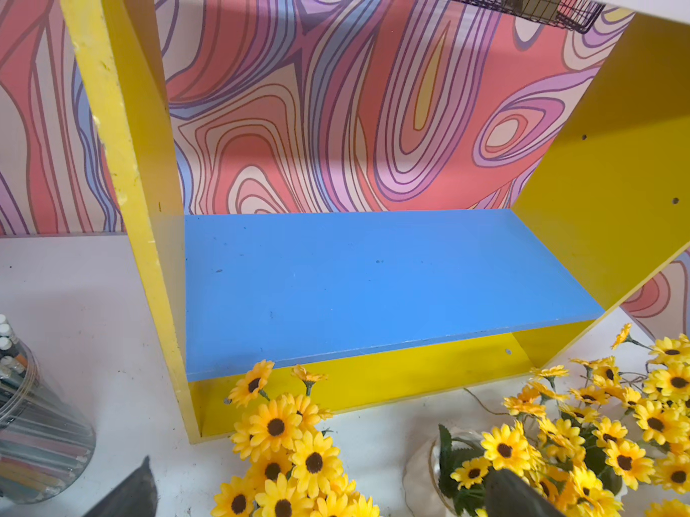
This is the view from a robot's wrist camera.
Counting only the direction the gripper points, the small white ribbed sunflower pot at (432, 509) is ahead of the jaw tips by 14.5 centimeters.
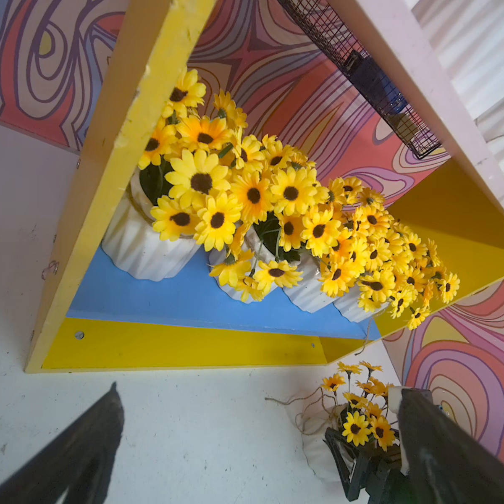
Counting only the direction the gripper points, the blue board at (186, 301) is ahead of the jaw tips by 17.7 centimeters.
